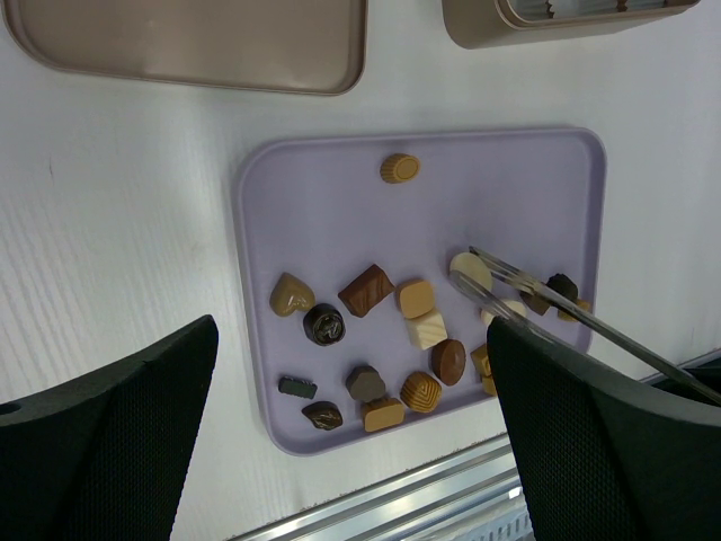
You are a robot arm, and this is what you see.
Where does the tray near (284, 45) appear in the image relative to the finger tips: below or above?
Above.
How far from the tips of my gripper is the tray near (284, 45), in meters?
0.194 meters.
